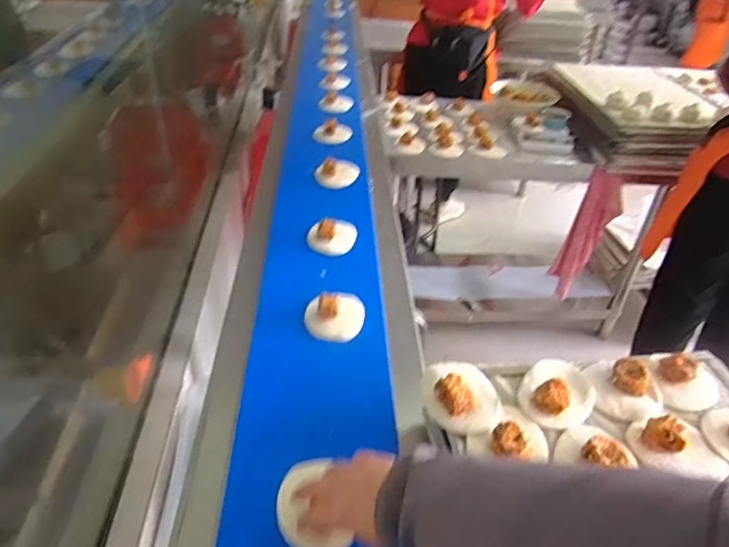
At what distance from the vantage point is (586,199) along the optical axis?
1588mm

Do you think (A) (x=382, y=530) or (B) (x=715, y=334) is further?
(B) (x=715, y=334)

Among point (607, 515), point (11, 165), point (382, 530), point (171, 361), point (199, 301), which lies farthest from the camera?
point (11, 165)

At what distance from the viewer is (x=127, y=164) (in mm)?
2337

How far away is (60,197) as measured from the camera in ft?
6.926

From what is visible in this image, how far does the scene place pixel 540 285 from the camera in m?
2.150

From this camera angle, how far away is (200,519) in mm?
584

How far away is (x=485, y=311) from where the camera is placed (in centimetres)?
201.8

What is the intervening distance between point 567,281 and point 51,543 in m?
1.514

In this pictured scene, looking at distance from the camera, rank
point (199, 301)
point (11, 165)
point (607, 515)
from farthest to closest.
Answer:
1. point (11, 165)
2. point (199, 301)
3. point (607, 515)

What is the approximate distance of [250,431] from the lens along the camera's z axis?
68.7 centimetres

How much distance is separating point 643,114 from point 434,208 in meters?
1.096

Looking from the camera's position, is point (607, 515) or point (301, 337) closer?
point (607, 515)

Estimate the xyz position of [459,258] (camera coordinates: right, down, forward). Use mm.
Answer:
(409, -65, 2286)

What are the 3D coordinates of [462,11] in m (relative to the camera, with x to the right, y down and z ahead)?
(0.371, -0.989, 2.013)

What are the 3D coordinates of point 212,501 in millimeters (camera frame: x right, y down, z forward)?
(-168, 254, 603)

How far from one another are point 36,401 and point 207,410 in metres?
0.717

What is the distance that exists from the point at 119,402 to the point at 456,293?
1229mm

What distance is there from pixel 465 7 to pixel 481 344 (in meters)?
1.269

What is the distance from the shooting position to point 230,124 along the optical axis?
8.906 ft

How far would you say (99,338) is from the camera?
1411 mm

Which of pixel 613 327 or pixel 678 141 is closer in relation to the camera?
pixel 678 141

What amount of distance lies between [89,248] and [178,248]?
2.340 ft
